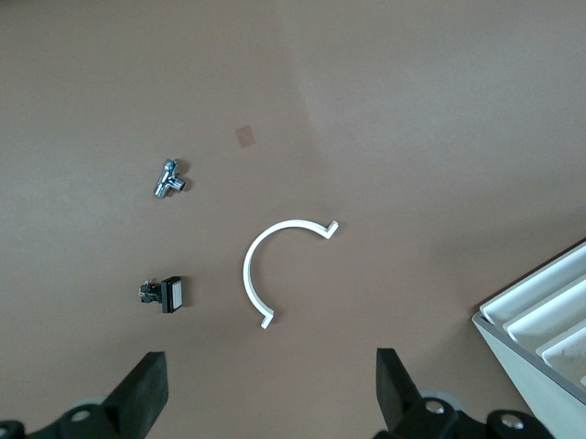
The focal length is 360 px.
how far left-right is the curved white plastic clip relative to the hand
Use a full sentence.
Relative to the jaws, the side-to-side position of the curved white plastic clip is 0.7 centimeters right.
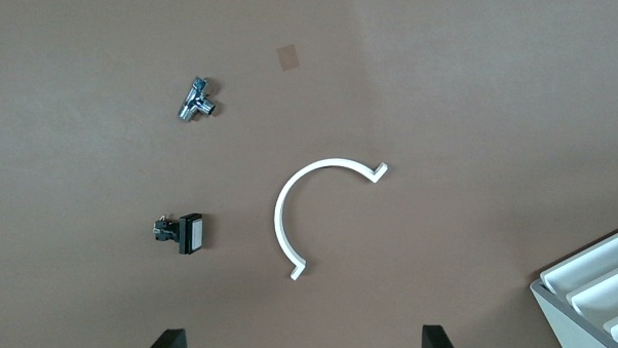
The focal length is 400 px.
how far left-right is the curved white plastic clip relative to the hand
Use a full sentence.
Relative to the jaws, the side-to-side position of the curved white plastic clip is 1.0 centimeters right.
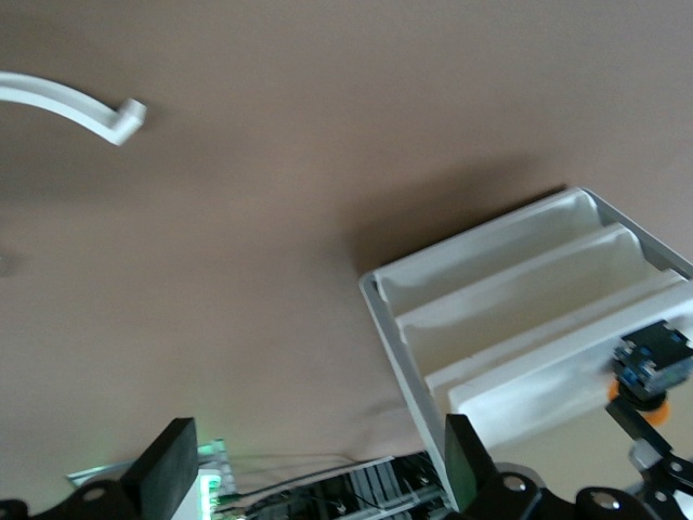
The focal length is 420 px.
how far left-right is the curved white plastic clip relative to the hand
Use a full sentence.
Relative to the jaws, the side-to-side position of the curved white plastic clip is 18.1 centimeters left.
